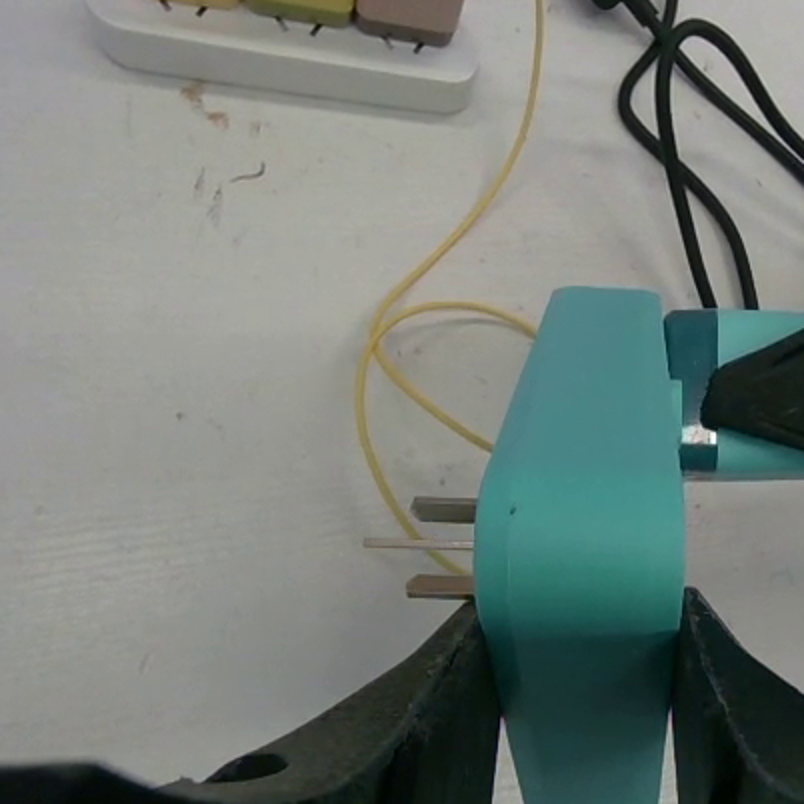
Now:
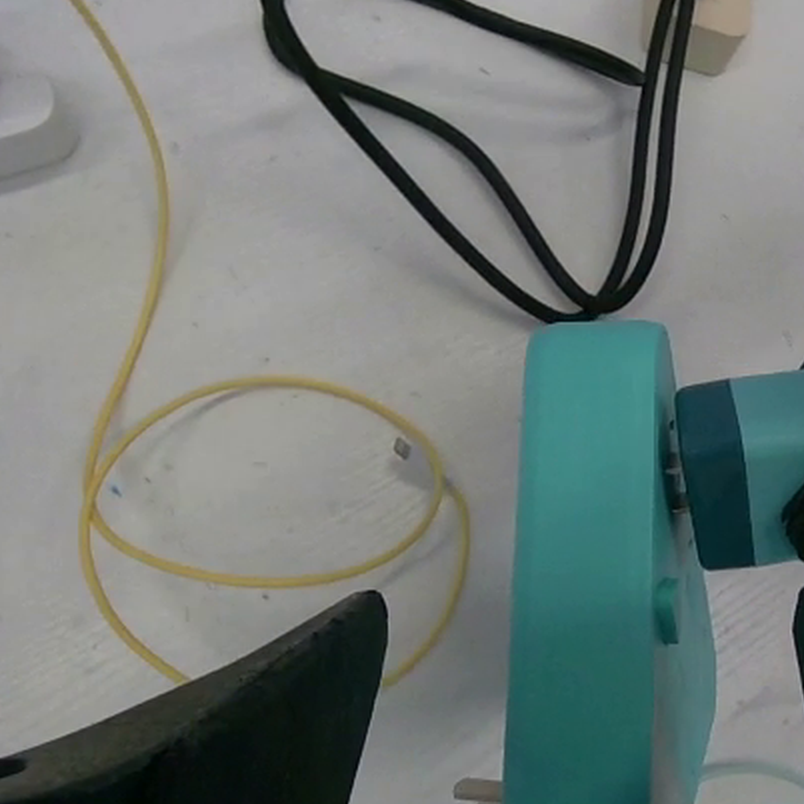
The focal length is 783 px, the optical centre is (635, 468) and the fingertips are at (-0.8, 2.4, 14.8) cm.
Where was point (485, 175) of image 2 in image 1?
[733, 249]
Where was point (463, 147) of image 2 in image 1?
[723, 222]
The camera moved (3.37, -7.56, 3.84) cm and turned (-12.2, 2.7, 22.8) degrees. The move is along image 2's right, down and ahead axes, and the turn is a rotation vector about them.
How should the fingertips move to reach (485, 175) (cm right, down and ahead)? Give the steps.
In image 1: (733, 249)
Lens distortion: small
Without the rotation = (733, 249) rotated by (12.2, -2.7, -22.8) degrees = (568, 44)
Shift in y = 44 - 175 = -131 px
Pixels from centre = 44 - 468 = -424 px
Depth = (focal length × move down - pixels from centre × move ahead) / shift = (783 × (-7.56) - (-424) × 3.84) / (-131) = (-5919.48 - (-1628.16)) / (-131) = -4291.32 / (-131) = 32.8 cm
Right of the camera ≈ -6.3 cm
Down from the camera ≈ -12.4 cm
Offset = (right, down, depth) - fingertips = (-6.3, -12.4, 32.8) - (-0.8, 2.4, 14.8) = (-5.5, -14.8, 18.0) cm
Is that point where the fingertips would close? no
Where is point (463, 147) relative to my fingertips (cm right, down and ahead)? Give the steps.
In image 1: (723, 222)
Lens distortion: small
Without the rotation = (723, 222) rotated by (12.2, -2.7, -22.8) degrees = (546, 18)
Shift in y = 18 - 147 = -129 px
Pixels from centre = 18 - 468 = -450 px
Depth = (focal length × move down - pixels from centre × move ahead) / shift = (783 × (-7.56) - (-450) × 3.84) / (-129) = (-5919.48 - (-1728)) / (-129) = -4191.48 / (-129) = 32.5 cm
Right of the camera ≈ -7.2 cm
Down from the camera ≈ -13.5 cm
Offset = (right, down, depth) - fingertips = (-7.2, -13.5, 32.5) - (-0.8, 2.4, 14.8) = (-6.4, -15.9, 17.7) cm
Is that point where the fingertips would close? no
